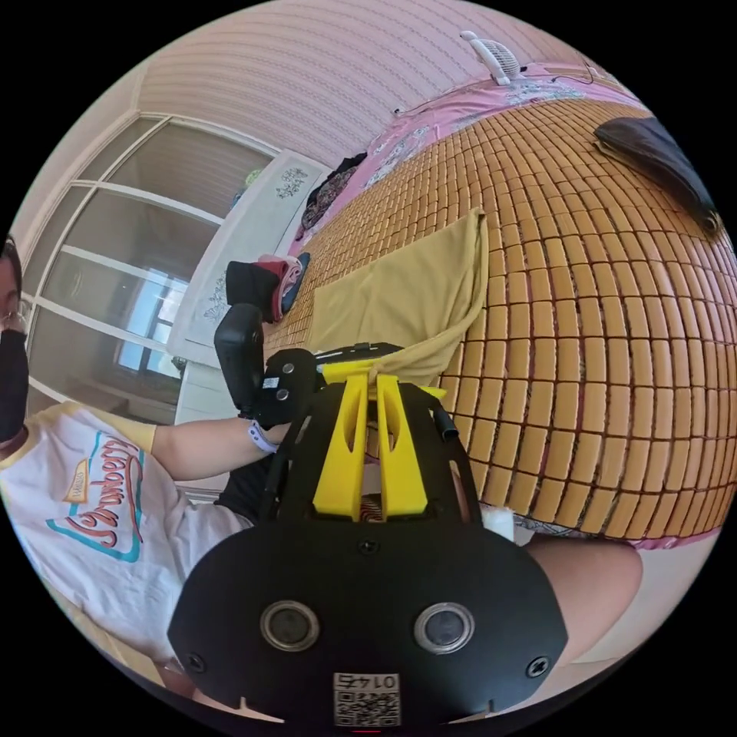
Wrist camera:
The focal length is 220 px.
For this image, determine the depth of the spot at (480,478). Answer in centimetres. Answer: ~16 centimetres
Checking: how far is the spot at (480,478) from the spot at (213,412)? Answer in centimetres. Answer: ~146 centimetres
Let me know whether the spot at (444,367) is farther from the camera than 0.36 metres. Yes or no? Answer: No
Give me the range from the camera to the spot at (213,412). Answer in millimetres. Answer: ~1133 millimetres
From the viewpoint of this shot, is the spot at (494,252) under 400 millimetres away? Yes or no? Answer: Yes
